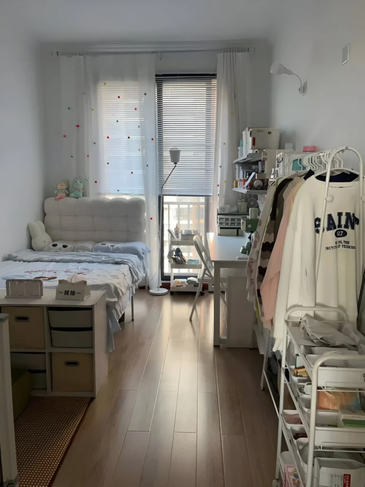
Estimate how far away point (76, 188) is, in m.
4.531
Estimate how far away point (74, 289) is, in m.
2.355
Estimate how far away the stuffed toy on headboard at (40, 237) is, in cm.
422.7
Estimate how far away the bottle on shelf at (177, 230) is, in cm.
462.9
